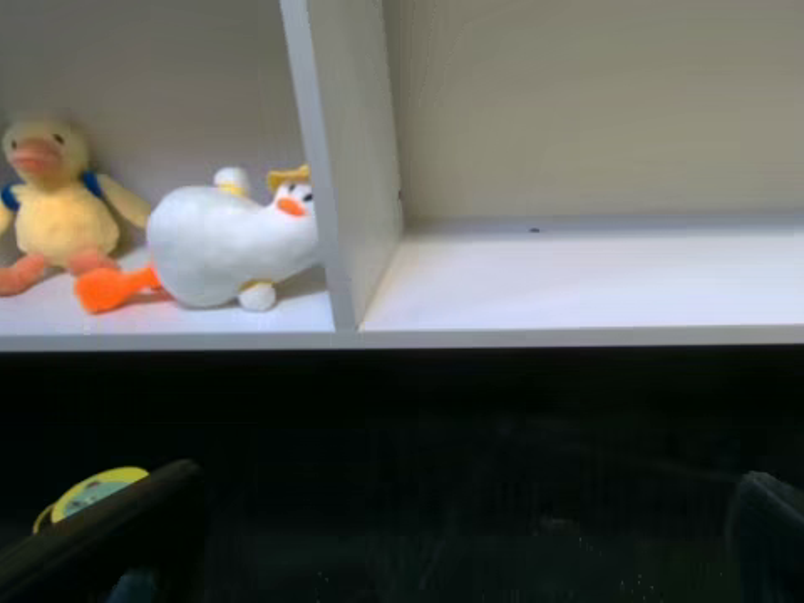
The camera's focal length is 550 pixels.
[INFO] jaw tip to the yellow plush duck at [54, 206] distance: 0.437 m.
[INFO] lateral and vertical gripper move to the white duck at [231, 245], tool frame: Left by 0.144 m and down by 0.047 m.
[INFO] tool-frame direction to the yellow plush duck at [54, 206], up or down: Down.
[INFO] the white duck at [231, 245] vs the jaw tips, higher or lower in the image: Higher.
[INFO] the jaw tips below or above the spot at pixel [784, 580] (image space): Above.
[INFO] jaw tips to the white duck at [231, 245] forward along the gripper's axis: 0.224 m.
